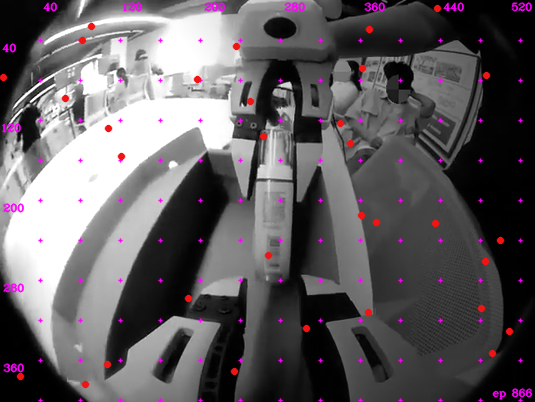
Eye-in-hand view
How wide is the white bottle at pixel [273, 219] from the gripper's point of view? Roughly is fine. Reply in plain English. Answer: About 27 mm.
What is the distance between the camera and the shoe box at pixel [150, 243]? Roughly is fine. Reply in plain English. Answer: Roughly 120 mm.
